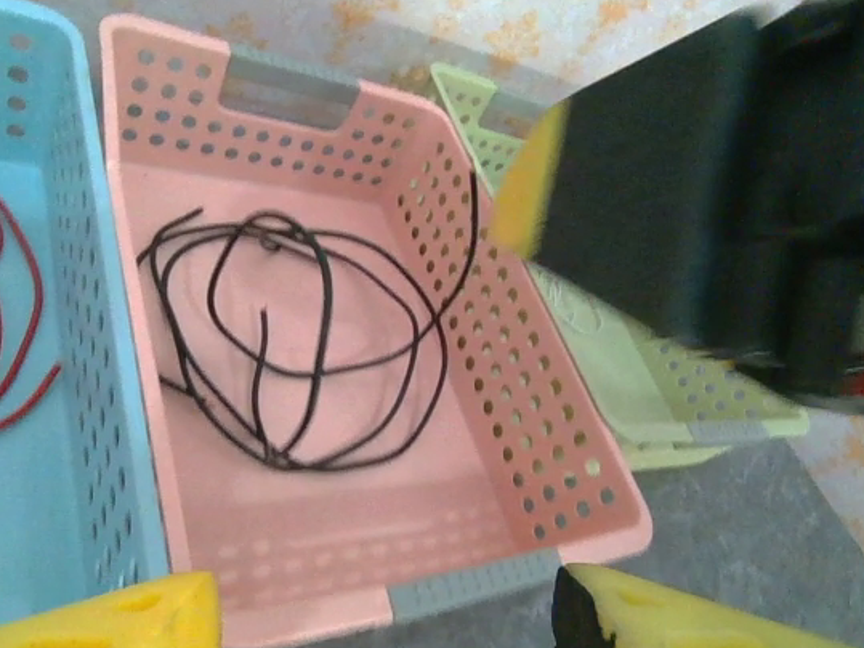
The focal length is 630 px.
the grey strip @ (425, 597) distance along gripper axis - 3.3 in
distance, fingertips to the pink basket @ (515, 483) - 10.3 in
the blue basket @ (34, 517) left or right of hand - left
